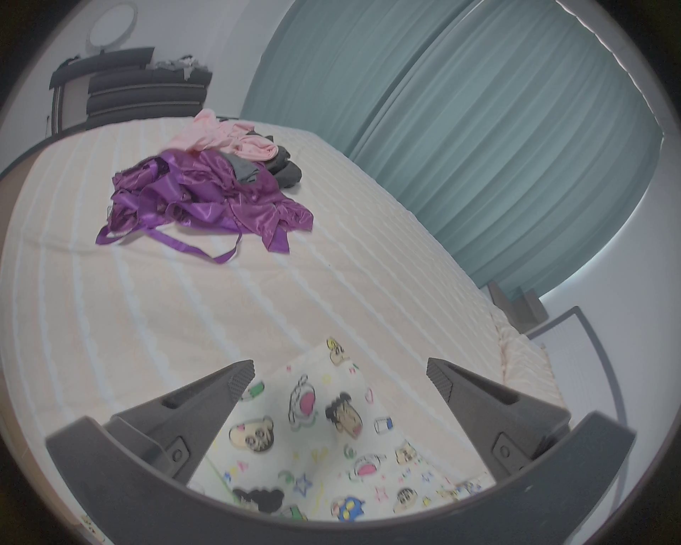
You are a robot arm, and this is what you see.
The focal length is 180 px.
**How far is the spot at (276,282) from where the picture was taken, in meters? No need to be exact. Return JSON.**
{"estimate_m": 0.28}

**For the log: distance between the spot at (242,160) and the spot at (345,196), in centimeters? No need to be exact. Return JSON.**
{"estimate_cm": 38}

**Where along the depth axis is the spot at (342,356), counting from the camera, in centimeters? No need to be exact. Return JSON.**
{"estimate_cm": 26}

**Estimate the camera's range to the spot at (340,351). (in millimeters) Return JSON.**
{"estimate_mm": 261}

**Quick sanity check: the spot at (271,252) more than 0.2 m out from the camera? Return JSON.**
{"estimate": true}

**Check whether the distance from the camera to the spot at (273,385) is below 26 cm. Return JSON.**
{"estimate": true}

